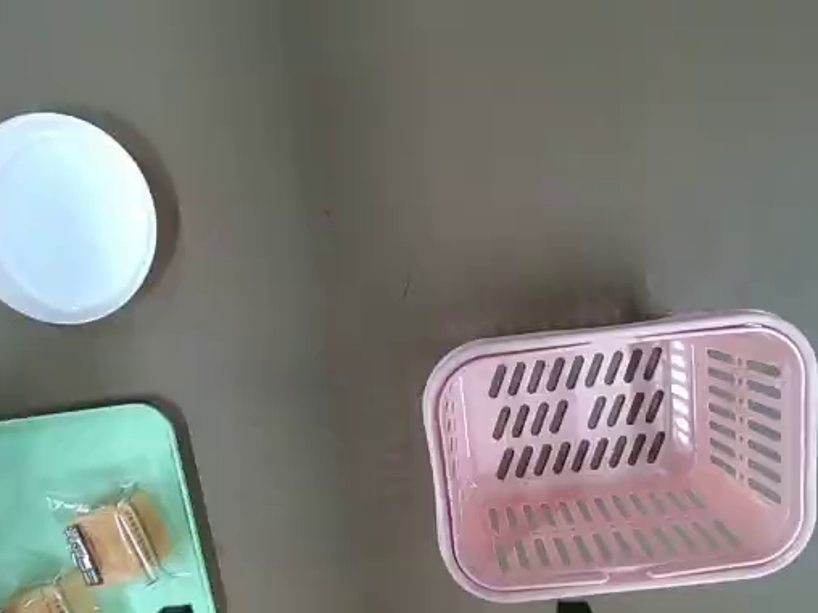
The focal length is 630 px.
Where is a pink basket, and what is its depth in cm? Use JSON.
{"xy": [633, 457], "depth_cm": 59.9}
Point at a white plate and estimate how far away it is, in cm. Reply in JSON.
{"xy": [53, 200], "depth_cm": 56.8}
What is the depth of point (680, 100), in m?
0.53
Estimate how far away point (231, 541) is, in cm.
63.6
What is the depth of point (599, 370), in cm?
58.3
